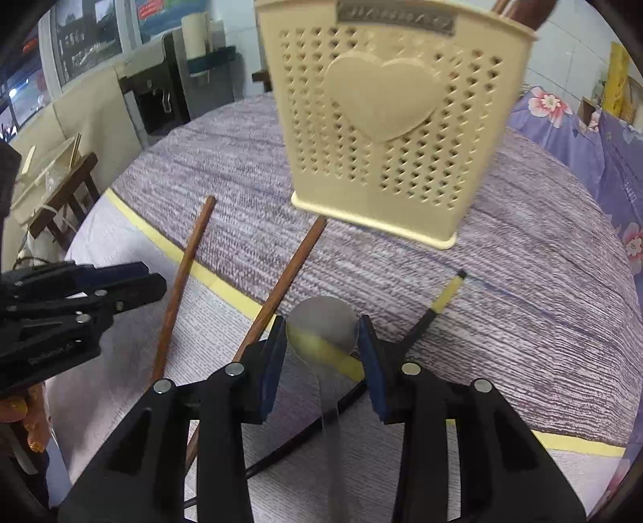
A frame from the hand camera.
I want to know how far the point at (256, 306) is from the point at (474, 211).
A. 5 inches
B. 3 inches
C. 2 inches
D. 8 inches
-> D.
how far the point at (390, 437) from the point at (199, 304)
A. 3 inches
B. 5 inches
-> B.
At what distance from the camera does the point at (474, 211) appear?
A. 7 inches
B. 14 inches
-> A.
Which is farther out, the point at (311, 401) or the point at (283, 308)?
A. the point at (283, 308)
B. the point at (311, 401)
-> A.
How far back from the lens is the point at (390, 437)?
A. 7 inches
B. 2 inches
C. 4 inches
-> C.
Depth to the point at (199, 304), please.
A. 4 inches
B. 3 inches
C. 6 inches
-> C.
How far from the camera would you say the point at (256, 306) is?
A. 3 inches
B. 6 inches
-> B.
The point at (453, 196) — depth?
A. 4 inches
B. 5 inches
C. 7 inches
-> B.
